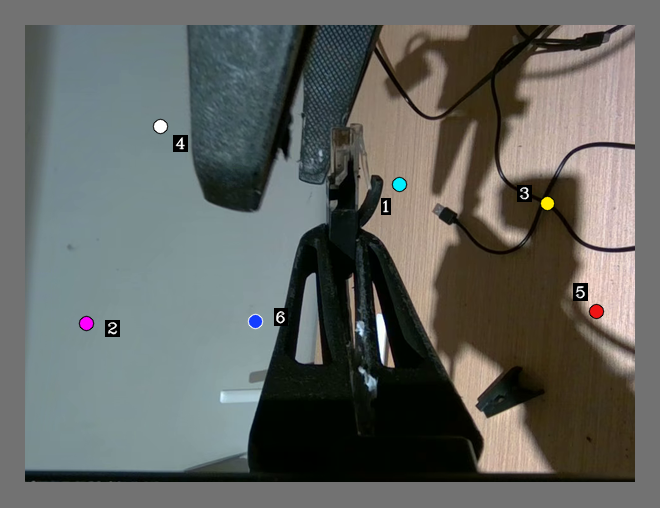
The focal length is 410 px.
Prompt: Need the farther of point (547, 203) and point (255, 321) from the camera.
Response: point (255, 321)

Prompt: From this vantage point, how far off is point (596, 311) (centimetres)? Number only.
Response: 38.9

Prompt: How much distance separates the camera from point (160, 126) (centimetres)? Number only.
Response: 47.4

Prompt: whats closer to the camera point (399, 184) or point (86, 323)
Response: point (86, 323)

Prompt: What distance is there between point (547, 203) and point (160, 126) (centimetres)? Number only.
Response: 42.8

